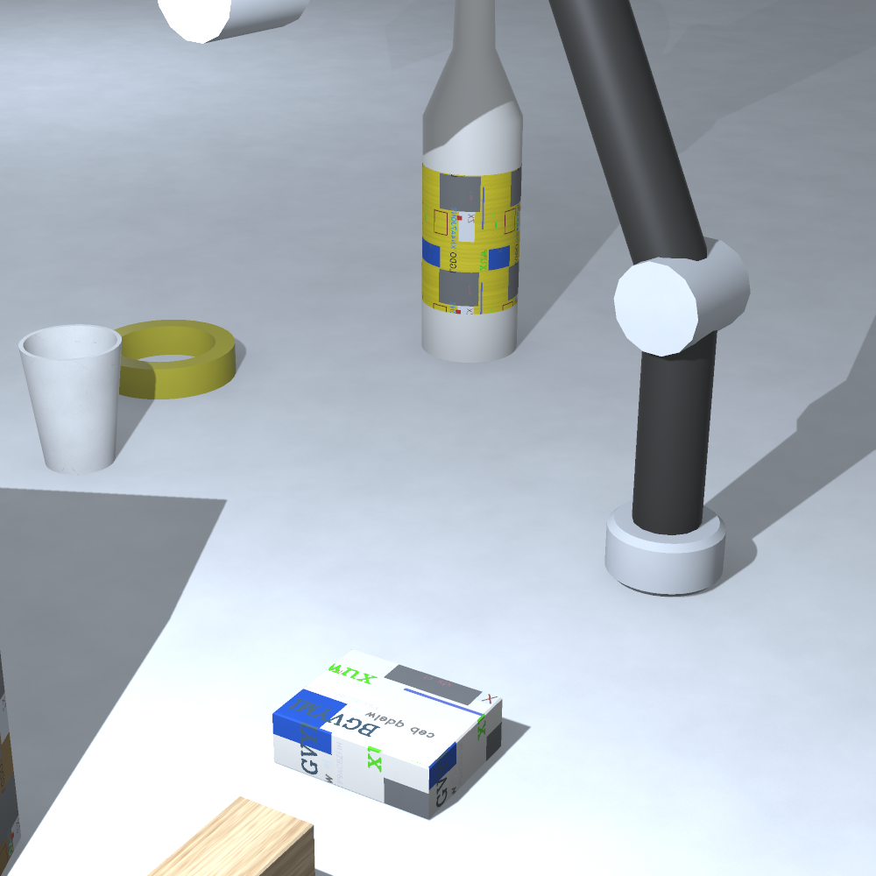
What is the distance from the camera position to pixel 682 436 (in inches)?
38.28

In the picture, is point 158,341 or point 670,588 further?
point 158,341

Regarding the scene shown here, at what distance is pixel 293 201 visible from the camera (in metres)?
1.74

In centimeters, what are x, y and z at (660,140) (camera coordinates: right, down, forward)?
(12.1, -16.2, 93.0)

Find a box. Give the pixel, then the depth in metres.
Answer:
[388, 732], 0.820 metres

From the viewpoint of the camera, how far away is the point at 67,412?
3.682ft

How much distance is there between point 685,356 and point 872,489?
0.825 feet

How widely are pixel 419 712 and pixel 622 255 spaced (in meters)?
0.83

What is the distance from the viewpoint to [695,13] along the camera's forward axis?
270.6 cm

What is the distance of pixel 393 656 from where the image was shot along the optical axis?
3.082ft

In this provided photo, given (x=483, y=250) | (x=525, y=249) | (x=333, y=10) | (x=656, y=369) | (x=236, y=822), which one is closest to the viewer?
(x=236, y=822)

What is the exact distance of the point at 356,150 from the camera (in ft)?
6.31

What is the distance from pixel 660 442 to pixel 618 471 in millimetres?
183

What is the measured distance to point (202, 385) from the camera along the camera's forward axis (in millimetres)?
1273

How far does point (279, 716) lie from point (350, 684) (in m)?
0.04

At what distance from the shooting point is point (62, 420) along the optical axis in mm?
1126

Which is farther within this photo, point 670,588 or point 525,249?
point 525,249

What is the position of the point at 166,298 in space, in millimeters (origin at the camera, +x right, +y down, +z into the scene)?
(-233, -120, 1468)
